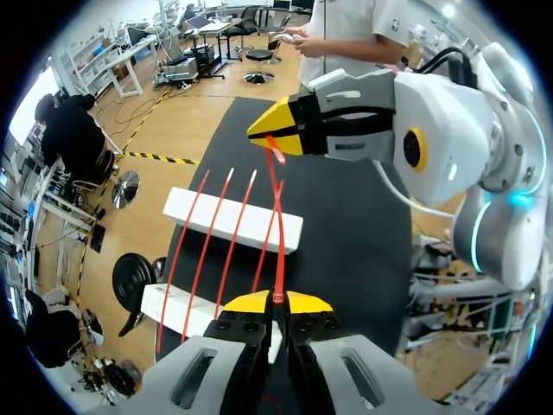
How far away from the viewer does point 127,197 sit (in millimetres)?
1172

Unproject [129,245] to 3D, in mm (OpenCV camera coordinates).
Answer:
(-1200, 249, 1069)

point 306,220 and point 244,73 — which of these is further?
point 244,73

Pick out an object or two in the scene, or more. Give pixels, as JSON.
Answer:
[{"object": "red tape", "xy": [280, 252]}]

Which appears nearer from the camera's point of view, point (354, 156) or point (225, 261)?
point (354, 156)

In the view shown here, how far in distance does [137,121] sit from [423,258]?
3.042 m

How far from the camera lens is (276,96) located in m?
1.739

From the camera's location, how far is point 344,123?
127mm

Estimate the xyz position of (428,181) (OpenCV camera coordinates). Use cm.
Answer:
(8.2, -1.8, 7.7)

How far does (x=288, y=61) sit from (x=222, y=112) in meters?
1.639

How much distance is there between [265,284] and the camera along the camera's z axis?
1.323ft

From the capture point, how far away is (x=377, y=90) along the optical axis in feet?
0.315

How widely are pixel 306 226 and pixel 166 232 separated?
114.2cm

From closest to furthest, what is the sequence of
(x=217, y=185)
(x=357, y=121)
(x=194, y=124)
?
(x=357, y=121), (x=217, y=185), (x=194, y=124)

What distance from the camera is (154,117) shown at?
149.6 cm

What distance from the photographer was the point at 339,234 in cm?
45.8

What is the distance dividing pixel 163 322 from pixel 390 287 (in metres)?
0.563

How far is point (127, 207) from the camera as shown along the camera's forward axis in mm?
1156
